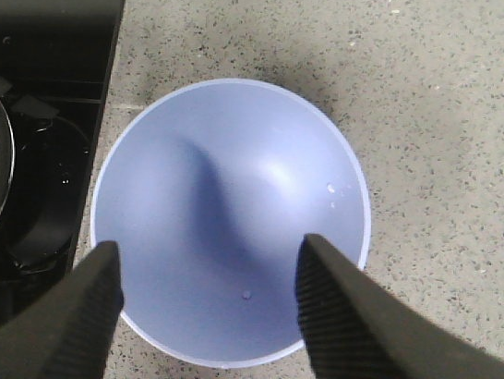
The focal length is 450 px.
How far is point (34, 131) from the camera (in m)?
0.354
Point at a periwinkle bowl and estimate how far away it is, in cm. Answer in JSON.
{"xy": [232, 213], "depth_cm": 29.8}
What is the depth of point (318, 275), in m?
0.098
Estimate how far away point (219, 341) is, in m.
0.228
